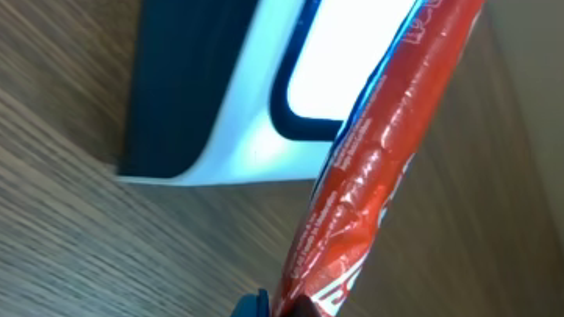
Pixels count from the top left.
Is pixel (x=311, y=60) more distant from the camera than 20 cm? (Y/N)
N.

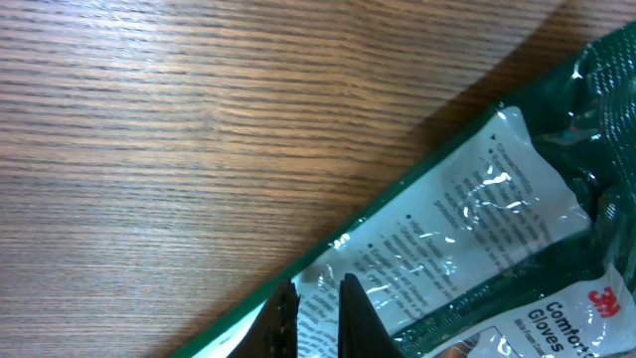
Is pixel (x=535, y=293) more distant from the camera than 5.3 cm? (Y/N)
Y.

